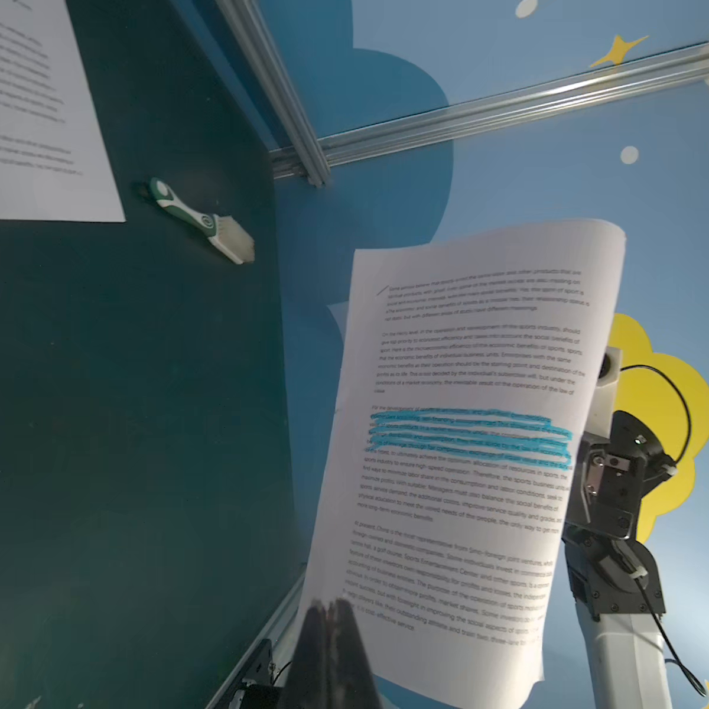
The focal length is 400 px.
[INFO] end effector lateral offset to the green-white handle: left 15.5 cm
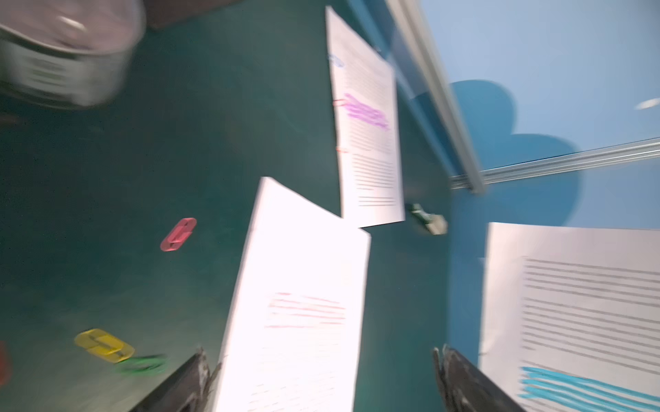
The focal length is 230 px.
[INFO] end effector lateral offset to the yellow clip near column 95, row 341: left 14.3 cm
